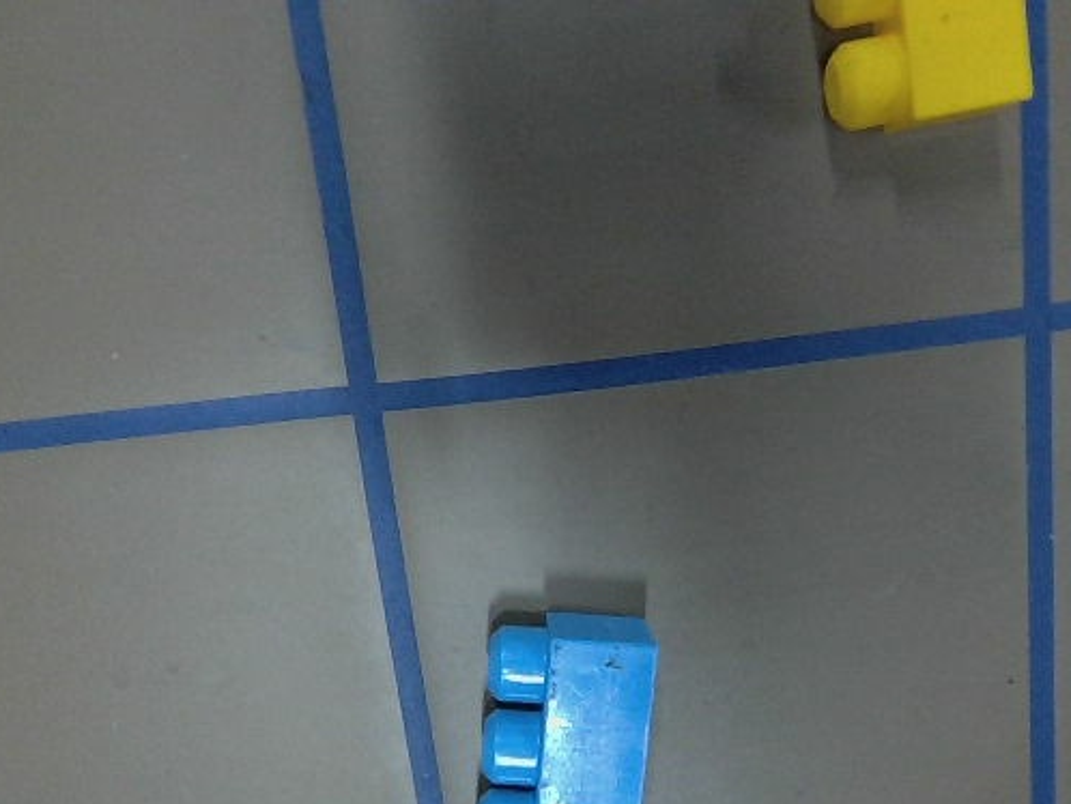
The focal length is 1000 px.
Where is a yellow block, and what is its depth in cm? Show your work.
Position in the image: (936, 59)
Edges: (829, 64), (1029, 64)
Size in the image = 1029 − 829 = 200 px
Physical size ≈ 5.9 cm
Depth = focal length × physical size ÷ size in the image = 1000 × 5.9 ÷ 200 = 29.5 cm
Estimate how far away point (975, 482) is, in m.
0.358
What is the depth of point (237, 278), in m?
0.329
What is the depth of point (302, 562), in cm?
35.2
